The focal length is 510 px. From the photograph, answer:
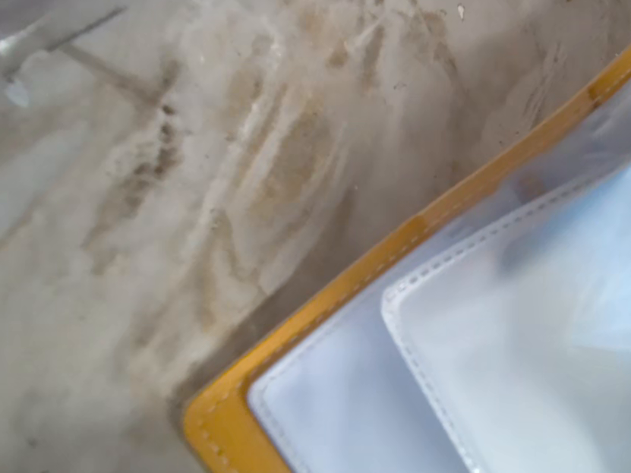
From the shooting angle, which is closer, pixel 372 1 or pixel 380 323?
pixel 380 323

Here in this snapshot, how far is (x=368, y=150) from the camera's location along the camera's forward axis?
122mm

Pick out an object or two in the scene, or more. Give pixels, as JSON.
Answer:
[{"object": "clear stand", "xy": [14, 42]}, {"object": "raised clear sleeve", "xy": [512, 420]}]

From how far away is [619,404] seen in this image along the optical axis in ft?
0.27

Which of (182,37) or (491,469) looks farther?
(182,37)

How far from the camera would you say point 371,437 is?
0.10m

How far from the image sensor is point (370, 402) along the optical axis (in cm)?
9.5

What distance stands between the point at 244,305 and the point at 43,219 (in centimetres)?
3.6

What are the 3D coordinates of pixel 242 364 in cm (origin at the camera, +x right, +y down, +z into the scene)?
(-1.3, 2.2, 9.3)

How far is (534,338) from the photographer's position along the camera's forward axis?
3.28 inches

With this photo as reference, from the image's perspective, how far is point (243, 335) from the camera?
0.325 ft

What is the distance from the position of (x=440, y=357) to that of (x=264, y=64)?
6.9cm

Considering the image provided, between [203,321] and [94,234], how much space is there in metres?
0.02

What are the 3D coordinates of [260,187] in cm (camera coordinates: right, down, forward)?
(-1.1, -0.9, 10.8)

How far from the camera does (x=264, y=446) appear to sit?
0.297 ft

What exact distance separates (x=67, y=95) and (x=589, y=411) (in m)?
0.10

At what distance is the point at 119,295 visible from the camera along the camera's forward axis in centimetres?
9.2
